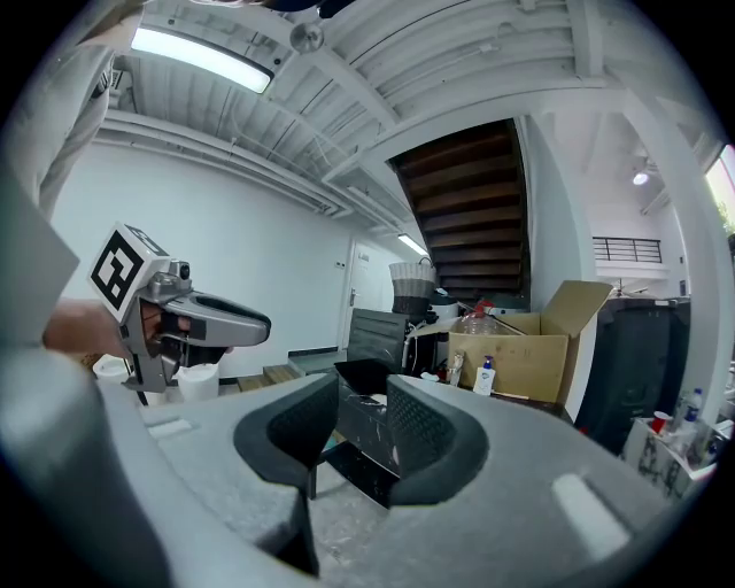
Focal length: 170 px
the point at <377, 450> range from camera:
41.1cm.
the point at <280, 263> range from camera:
221.4cm.
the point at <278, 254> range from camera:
218.6cm.
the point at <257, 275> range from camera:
199.1cm.
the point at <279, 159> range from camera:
184.3cm.
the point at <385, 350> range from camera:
118.3cm.
